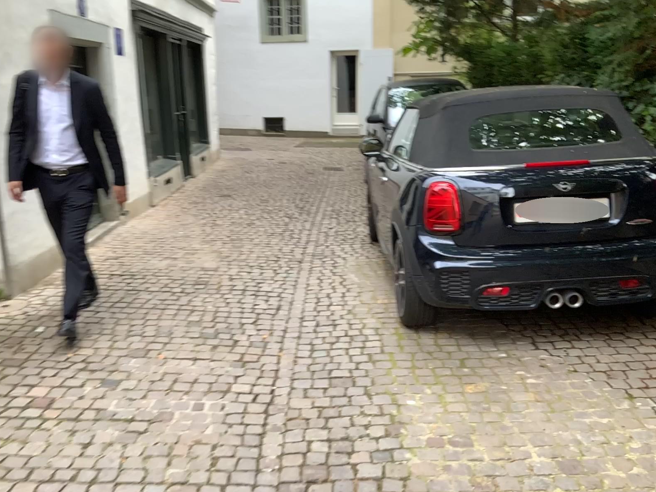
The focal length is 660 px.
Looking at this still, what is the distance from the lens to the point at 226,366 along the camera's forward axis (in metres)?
3.47

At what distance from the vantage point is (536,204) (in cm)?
358

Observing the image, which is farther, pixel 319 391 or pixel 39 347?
pixel 39 347

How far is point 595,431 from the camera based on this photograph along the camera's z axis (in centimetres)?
273

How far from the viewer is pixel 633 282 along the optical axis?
3.74 m

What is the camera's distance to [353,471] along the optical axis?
8.24 ft

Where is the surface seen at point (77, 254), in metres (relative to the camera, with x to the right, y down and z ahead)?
(-1.56, 0.05, 4.09)

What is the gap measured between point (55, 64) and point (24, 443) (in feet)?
7.11

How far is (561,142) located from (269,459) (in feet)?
7.67

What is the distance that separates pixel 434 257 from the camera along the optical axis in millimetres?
3631

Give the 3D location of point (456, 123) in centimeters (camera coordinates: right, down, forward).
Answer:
(73, -70, 381)

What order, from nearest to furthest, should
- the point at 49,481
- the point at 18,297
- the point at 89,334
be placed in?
the point at 49,481 < the point at 89,334 < the point at 18,297

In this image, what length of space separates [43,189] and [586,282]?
3.23m

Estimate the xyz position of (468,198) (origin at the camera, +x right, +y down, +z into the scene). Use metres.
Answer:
(0.76, -0.26, 3.60)

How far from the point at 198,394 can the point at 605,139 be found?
260 centimetres

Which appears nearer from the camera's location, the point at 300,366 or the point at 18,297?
the point at 300,366

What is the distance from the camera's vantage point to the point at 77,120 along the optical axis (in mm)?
3914

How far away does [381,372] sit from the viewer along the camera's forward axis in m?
3.34

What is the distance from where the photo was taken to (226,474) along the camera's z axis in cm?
252

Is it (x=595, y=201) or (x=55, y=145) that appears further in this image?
(x=55, y=145)

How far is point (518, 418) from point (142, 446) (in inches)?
62.9

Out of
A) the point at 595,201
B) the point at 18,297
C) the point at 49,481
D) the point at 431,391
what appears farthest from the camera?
the point at 18,297

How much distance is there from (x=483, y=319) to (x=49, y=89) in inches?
113
